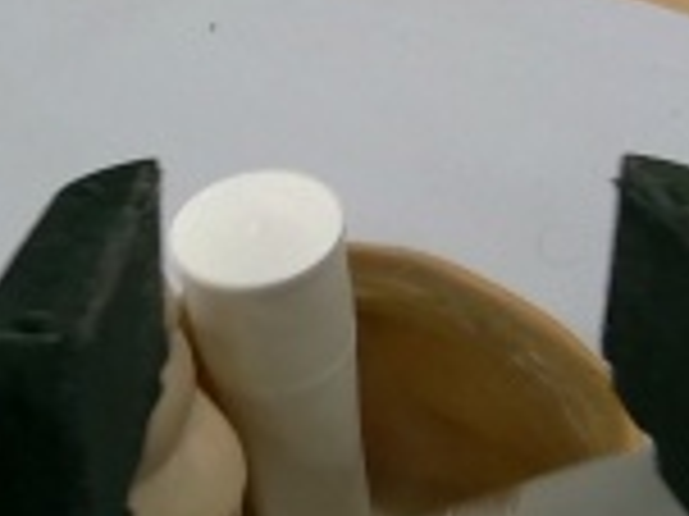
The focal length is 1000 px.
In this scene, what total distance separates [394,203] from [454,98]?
5.1cm

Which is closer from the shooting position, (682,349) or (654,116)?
(682,349)

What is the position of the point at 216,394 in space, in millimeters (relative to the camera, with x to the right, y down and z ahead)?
(-18, 19, 143)

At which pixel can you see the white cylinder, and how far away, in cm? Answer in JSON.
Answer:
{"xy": [262, 308], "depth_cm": 13.0}

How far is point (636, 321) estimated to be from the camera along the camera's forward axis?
3.67 inches

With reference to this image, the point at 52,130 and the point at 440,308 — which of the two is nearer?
the point at 440,308

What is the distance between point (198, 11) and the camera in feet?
1.170

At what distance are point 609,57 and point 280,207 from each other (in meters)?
0.210

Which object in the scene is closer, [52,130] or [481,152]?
[481,152]

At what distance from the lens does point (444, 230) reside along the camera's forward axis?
0.271 meters

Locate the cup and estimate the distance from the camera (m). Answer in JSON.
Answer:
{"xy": [504, 385], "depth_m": 0.160}

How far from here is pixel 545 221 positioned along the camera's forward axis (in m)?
0.271

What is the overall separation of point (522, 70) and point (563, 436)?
0.612 ft

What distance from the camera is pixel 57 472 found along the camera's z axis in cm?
7.4

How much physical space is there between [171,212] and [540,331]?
6.32 inches

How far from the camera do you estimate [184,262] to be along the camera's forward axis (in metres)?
0.131

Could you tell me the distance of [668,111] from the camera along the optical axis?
298 mm

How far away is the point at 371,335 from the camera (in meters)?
0.172

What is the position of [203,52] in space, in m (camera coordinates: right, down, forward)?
(-0.049, -0.072, 0.340)
